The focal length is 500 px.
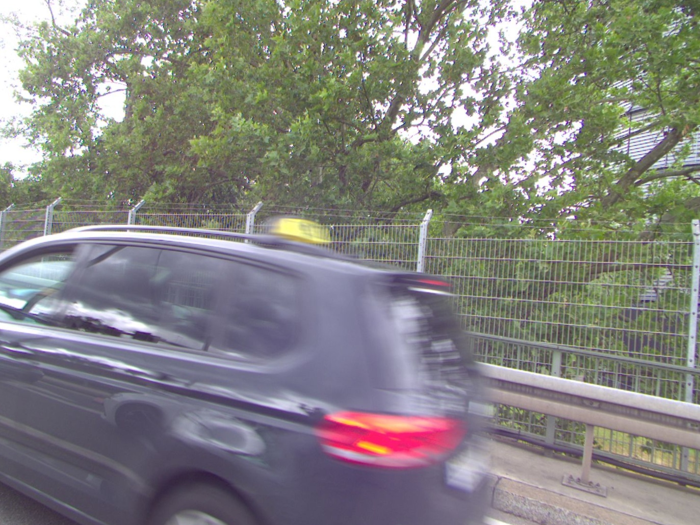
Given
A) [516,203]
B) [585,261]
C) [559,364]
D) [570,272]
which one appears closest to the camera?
[559,364]

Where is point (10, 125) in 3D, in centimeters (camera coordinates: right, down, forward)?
(-1310, -512, 1844)

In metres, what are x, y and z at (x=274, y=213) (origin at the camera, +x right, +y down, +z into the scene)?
(-1.36, -0.84, 8.88)

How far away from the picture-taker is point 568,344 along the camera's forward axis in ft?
19.4

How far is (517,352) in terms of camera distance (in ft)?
6.95

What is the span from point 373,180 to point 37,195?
13.8m

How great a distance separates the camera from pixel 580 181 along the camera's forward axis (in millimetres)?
9509

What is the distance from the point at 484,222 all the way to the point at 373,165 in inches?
74.4

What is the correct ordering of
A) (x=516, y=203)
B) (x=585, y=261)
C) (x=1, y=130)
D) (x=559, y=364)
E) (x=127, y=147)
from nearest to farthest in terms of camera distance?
(x=559, y=364) < (x=585, y=261) < (x=516, y=203) < (x=127, y=147) < (x=1, y=130)

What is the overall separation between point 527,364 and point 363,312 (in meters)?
0.89

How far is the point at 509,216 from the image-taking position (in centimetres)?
792

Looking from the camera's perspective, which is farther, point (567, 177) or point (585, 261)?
point (567, 177)

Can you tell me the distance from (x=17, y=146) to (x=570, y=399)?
23096mm

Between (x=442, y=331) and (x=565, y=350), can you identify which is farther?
(x=565, y=350)

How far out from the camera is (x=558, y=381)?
412 centimetres

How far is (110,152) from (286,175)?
6.71 m

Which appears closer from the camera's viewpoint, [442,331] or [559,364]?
[442,331]

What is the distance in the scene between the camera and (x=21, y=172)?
17561 millimetres

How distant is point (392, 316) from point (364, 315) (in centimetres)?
11

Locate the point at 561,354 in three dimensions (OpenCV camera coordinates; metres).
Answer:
(1.96, 0.83, 4.91)

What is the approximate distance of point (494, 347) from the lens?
1.93 m

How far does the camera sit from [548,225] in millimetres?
7278

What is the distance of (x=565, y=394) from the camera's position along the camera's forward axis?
4.17 m
